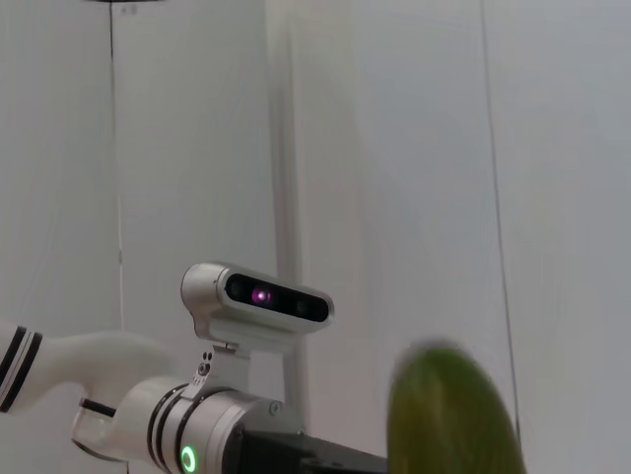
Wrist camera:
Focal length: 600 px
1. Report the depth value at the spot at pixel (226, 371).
14.9 inches
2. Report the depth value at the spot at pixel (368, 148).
35.1 inches
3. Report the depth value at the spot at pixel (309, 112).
43.6 inches
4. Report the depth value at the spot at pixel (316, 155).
42.6 inches
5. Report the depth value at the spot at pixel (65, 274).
46.2 inches
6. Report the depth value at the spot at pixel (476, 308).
26.1 inches
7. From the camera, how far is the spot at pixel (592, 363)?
20.5 inches
